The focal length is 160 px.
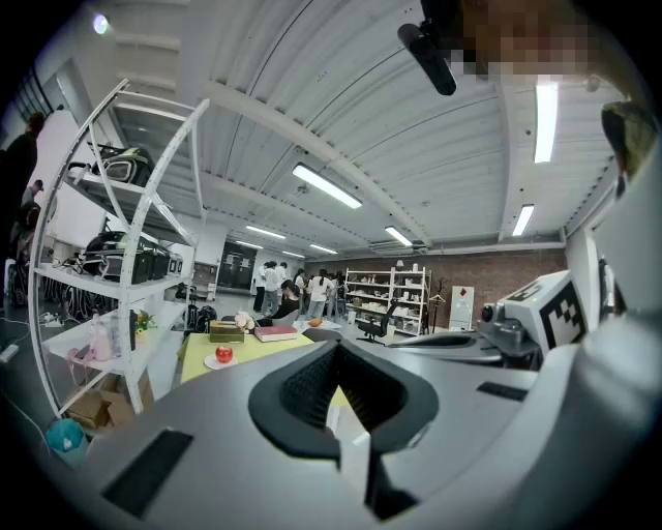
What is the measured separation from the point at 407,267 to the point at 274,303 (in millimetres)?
4379

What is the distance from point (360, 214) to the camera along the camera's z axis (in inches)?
139.24

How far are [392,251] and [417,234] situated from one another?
4.549 feet

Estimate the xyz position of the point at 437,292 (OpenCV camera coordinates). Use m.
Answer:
(3.025, 0.836, 4.033)

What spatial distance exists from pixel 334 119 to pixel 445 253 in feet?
14.35

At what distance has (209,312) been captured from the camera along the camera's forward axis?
2.37 meters

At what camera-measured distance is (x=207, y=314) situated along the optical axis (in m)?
2.21

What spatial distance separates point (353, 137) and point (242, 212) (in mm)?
3892

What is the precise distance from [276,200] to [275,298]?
289.0cm

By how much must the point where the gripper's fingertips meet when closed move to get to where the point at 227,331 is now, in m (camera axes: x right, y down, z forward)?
(-0.632, 0.348, 0.666)

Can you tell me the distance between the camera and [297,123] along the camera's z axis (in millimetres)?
1402

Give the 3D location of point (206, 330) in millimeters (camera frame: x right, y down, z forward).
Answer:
(-1940, 1028, 1904)

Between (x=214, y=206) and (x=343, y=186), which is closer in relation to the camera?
(x=343, y=186)

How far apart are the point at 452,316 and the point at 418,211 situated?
8.721 feet

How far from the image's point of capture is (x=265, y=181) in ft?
8.67

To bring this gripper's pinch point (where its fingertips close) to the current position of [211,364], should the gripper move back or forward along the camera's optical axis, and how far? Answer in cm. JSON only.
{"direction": "forward", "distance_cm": 40.2}

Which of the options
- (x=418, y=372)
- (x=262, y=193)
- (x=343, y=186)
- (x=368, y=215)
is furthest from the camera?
(x=368, y=215)

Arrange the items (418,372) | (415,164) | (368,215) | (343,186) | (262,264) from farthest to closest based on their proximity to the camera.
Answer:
(262,264)
(368,215)
(343,186)
(415,164)
(418,372)

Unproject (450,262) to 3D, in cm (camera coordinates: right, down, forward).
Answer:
(348.1, -4.0, 401.0)

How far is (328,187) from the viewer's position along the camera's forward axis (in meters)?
2.08

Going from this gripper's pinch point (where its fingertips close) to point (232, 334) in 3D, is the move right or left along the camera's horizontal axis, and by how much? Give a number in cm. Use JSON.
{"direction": "left", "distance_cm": 61.0}

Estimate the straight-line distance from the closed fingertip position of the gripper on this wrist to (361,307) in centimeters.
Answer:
543.3

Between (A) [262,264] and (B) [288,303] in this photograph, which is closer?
(B) [288,303]

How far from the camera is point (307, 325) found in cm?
268.7

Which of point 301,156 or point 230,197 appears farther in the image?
point 230,197

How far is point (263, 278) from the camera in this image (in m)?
4.60

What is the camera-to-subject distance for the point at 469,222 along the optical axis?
2806 millimetres
